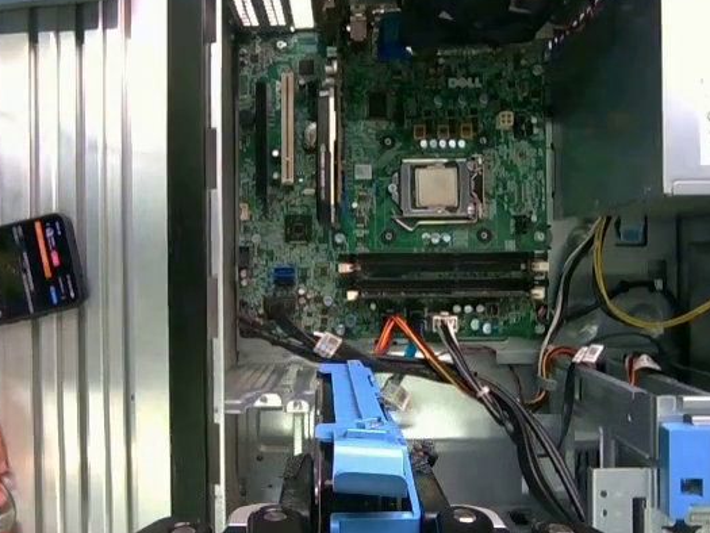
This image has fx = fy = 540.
pixel (22, 478) camera distance: 433 millimeters.
farther item, pixel (53, 122) vs pixel (334, 108): Pixel (53, 122).
range pixel (478, 472) to pixel (22, 478): 382 millimeters.
measured depth of pixel (616, 482): 280 millimeters.
which nearer pixel (185, 348) or pixel (95, 388): Pixel (185, 348).
